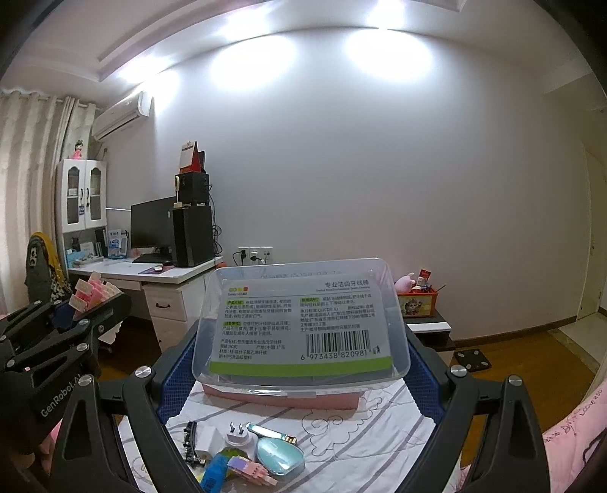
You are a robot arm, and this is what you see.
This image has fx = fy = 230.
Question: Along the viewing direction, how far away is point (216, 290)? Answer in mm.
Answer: approximately 101mm

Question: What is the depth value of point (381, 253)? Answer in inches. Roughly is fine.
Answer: approximately 56in

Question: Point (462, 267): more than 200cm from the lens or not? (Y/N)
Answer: N

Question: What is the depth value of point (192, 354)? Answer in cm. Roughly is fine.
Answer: approximately 9cm

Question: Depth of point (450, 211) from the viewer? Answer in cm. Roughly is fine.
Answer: approximately 128cm

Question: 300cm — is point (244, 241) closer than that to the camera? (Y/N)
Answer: Y

